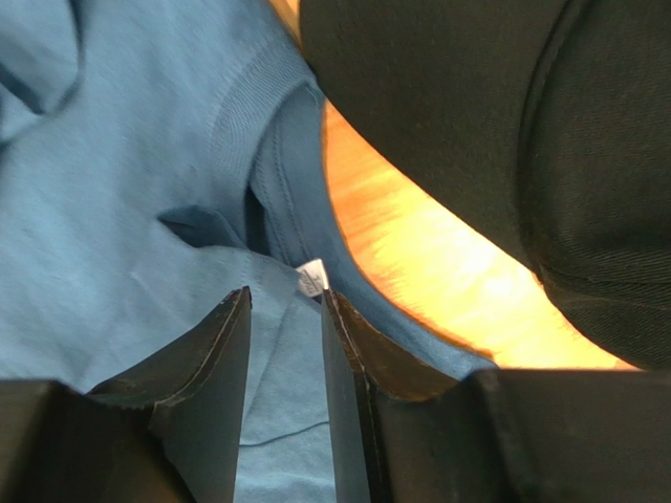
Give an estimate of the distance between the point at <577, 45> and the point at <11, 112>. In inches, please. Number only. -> 7.9
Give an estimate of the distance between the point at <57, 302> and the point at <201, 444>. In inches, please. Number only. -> 7.3
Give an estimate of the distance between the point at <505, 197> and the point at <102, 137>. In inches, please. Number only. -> 6.4
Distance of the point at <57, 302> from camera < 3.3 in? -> no
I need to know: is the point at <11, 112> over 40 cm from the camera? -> no
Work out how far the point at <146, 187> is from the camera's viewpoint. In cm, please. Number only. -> 18.9
